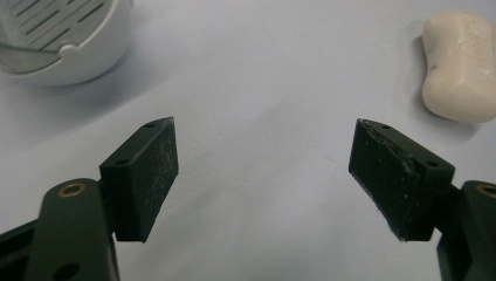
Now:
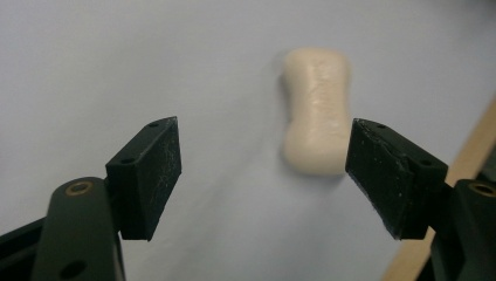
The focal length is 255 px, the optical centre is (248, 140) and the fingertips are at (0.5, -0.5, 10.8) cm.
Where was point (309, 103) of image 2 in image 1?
[458, 52]
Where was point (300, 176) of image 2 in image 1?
[436, 119]
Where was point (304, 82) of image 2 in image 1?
[453, 35]
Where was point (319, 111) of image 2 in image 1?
[470, 60]
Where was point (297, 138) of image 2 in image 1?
[443, 81]
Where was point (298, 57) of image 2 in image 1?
[446, 16]
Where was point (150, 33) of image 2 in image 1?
out of view
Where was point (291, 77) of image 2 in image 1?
[437, 33]
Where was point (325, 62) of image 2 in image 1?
[476, 22]
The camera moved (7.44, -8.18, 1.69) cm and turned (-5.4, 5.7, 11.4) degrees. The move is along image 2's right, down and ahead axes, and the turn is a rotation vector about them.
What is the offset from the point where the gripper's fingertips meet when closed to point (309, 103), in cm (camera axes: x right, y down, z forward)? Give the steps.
In image 1: (458, 52)
Lens distortion: small
With the camera's turn undone = (458, 52) rotated by (5.4, -5.7, -11.4) degrees = (404, -5)
Parallax in y = -5 - 103 = -108 px
Pixels from centre = -5 - 140 = -145 px
Depth = (focal length * move down - pixels from centre * move ahead) / parallax = (255 * (-8.18) - (-145) * 1.69) / (-108) = (-2085.9 - (-245.05)) / (-108) = -1840.85 / (-108) = 17.0 cm
Right of the camera = (x - centre x) * depth / focal length = (309 - 248) * 17.0 / 255 = 4.1 cm
Down from the camera = (y - centre y) * depth / focal length = (103 - 140) * 17.0 / 255 = -2.5 cm
From the fingertips = (right, down, depth) - fingertips = (4.1, -2.5, 17.0) - (0.5, -0.5, 10.8) = (3.6, -2.0, 6.2) cm
Would the fingertips close on that exact spot? no
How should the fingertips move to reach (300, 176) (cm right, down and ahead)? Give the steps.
In image 1: (436, 119)
Lens distortion: small
With the camera's turn undone = (436, 119) rotated by (5.4, -5.7, -11.4) degrees = (393, 64)
Parallax in y = 64 - 176 = -112 px
Pixels from centre = 64 - 140 = -76 px
Depth = (focal length * move down - pixels from centre * move ahead) / parallax = (255 * (-8.18) - (-76) * 1.69) / (-112) = (-2085.9 - (-128.44)) / (-112) = -1957.46 / (-112) = 17.5 cm
Right of the camera = (x - centre x) * depth / focal length = (300 - 248) * 17.5 / 255 = 3.6 cm
Down from the camera = (y - centre y) * depth / focal length = (176 - 140) * 17.5 / 255 = 2.5 cm
From the fingertips = (right, down, depth) - fingertips = (3.6, 2.5, 17.5) - (0.5, -0.5, 10.8) = (3.1, 3.0, 6.7) cm
Would the fingertips close on that exact spot? no
